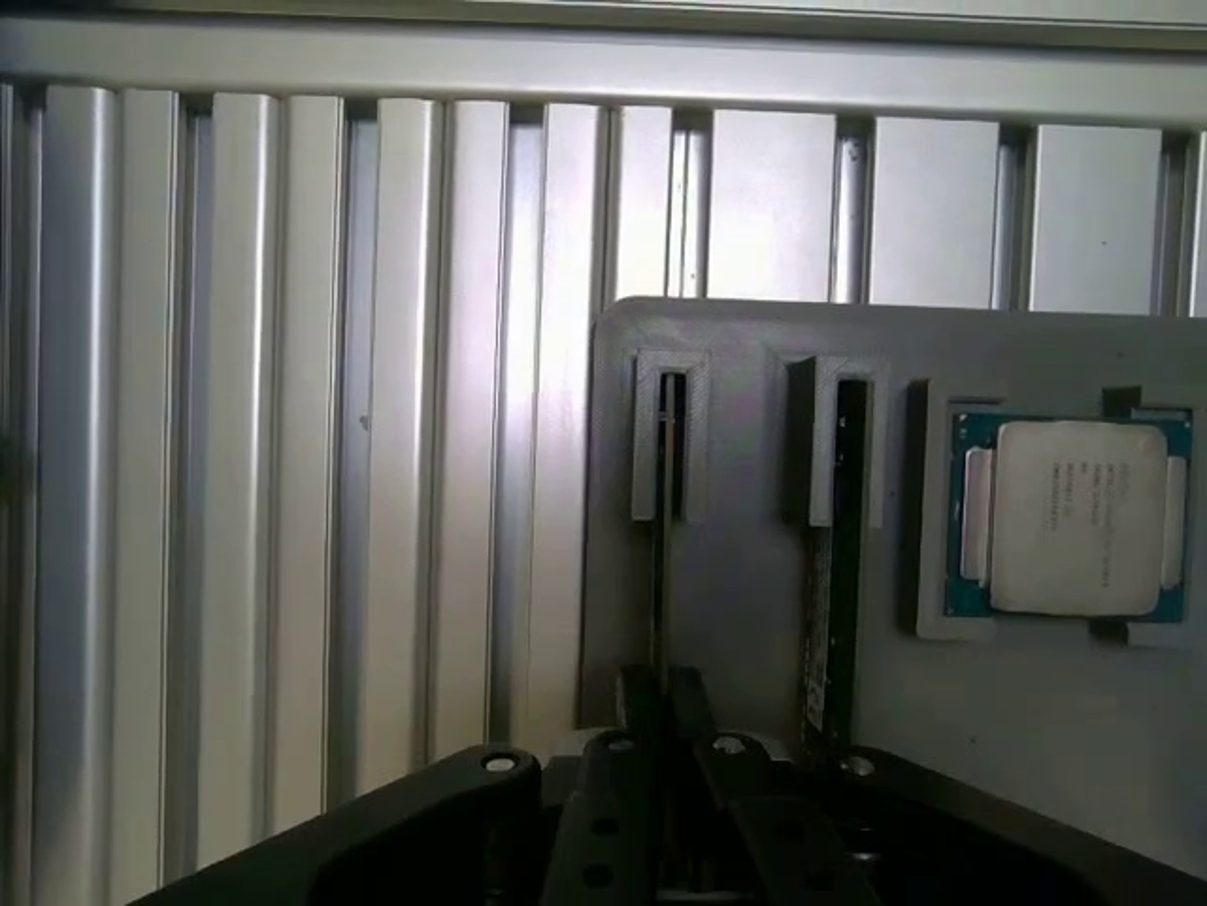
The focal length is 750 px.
Prompt: Width of the square processor chip at pixel (x=1066, y=508) please.
Response: To fit around the square processor chip at pixel (x=1066, y=508), the fingers should spread 5.1 centimetres.

Prompt: Find the depth of the square processor chip at pixel (x=1066, y=508).
Response: The range from the camera to the square processor chip at pixel (x=1066, y=508) is 15.8 centimetres.

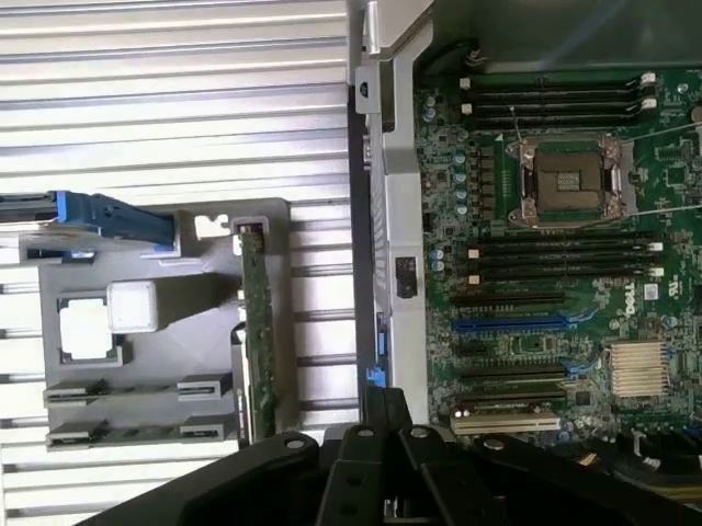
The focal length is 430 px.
Prompt: Width of the square metal processor socket at pixel (x=568, y=175) please.
Response: To fit around the square metal processor socket at pixel (x=568, y=175), the fingers should spread 5.4 centimetres.

Prompt: Find the depth of the square metal processor socket at pixel (x=568, y=175).
Response: The range from the camera to the square metal processor socket at pixel (x=568, y=175) is 35.4 centimetres.

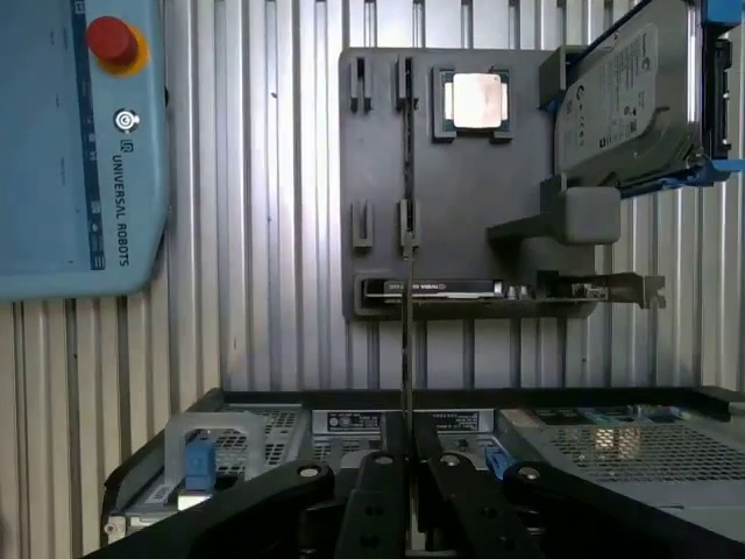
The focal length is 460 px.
Prompt: Width of the square silver processor at pixel (x=477, y=105) please.
Response: To fit around the square silver processor at pixel (x=477, y=105), the fingers should spread 4.9 centimetres.

Prompt: Find the depth of the square silver processor at pixel (x=477, y=105).
Response: The range from the camera to the square silver processor at pixel (x=477, y=105) is 35.2 centimetres.

